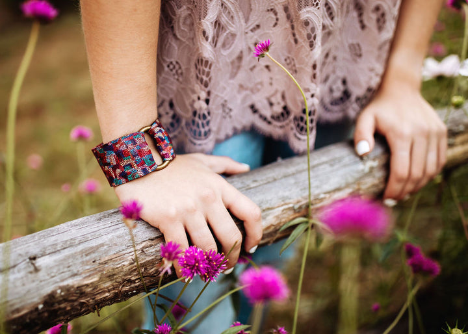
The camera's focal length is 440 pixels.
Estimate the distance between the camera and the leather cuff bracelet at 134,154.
36.6 centimetres
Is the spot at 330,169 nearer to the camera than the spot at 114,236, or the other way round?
the spot at 114,236
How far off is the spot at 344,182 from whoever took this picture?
47.5 centimetres
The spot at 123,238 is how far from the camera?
36.5 centimetres
